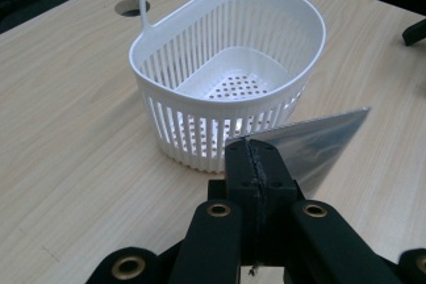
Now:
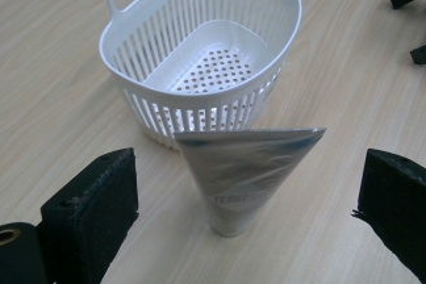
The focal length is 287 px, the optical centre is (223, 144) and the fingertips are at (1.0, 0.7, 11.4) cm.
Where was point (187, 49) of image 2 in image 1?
[207, 72]
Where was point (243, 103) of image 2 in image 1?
[268, 118]
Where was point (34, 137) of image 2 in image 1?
[50, 150]
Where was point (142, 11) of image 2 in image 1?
[171, 28]
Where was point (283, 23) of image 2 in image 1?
[303, 49]
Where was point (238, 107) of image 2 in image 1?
[263, 122]
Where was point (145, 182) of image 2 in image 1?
[159, 200]
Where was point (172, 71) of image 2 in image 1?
[192, 93]
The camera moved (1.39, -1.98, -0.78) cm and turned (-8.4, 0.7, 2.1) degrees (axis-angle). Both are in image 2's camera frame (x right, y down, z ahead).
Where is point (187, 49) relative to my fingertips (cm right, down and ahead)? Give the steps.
In image 1: (207, 72)
Lens distortion: small
With the camera's turn undone = (207, 72) rotated by (8.4, -0.7, -2.1) degrees = (199, 26)
Shift in y = 26 − 49 = -23 px
Pixels from centre = 26 − 144 = -118 px
Depth = (focal length × move down − pixels from centre × move ahead) / shift = (287 × (-1.98) − (-118) × (-0.78)) / (-23) = (-568.26 − 92.04) / (-23) = -660.3 / (-23) = 28.7 cm
Right of the camera = (x − centre x) × depth / focal length = (187 − 223) × 28.7 / 287 = -3.6 cm
Down from the camera = (y − centre y) × depth / focal length = (49 − 144) × 28.7 / 287 = -9.5 cm
Offset = (right, down, depth) − fingertips = (-3.6, -9.5, 28.7) − (1.0, 0.7, 11.4) = (-4.6, -10.2, 17.3) cm
Between the fingers? no
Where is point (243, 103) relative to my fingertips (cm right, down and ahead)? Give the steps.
In image 1: (268, 118)
Lens distortion: small
With the camera's turn undone = (268, 118) rotated by (8.4, -0.7, -2.1) degrees = (264, 73)
Shift in y = 73 − 103 = -30 px
Pixels from centre = 73 − 144 = -71 px
Depth = (focal length × move down − pixels from centre × move ahead) / shift = (287 × (-1.98) − (-71) × (-0.78)) / (-30) = (-568.26 − 55.38) / (-30) = -623.64 / (-30) = 20.8 cm
Right of the camera = (x − centre x) × depth / focal length = (243 − 223) × 20.8 / 287 = 1.4 cm
Down from the camera = (y − centre y) × depth / focal length = (103 − 144) × 20.8 / 287 = -3.0 cm
Offset = (right, down, depth) − fingertips = (1.4, -3.0, 20.8) − (1.0, 0.7, 11.4) = (0.4, -3.7, 9.4) cm
Between the fingers? no
